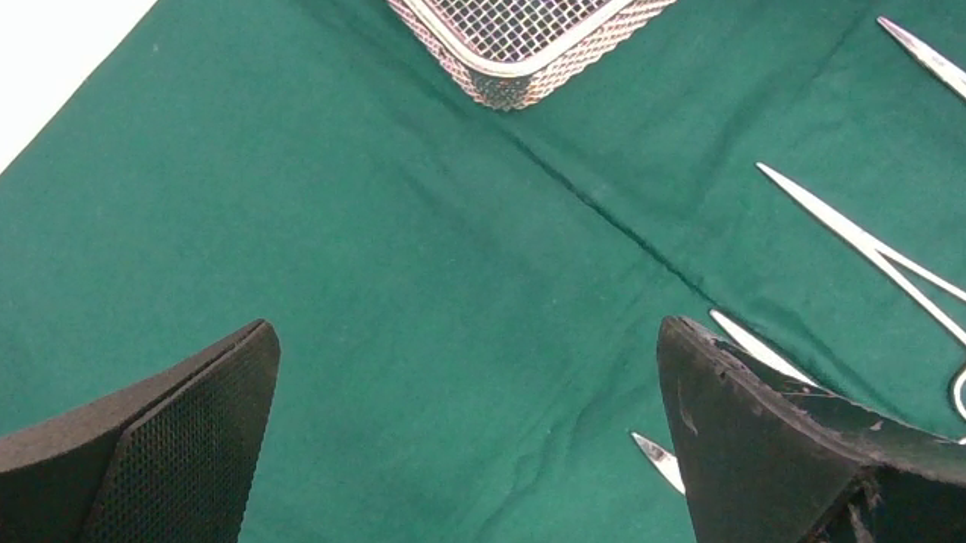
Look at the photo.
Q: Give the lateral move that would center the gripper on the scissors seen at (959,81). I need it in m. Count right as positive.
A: 0.236
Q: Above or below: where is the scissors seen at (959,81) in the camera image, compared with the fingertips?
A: above
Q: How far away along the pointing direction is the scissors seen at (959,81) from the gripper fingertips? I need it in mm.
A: 181
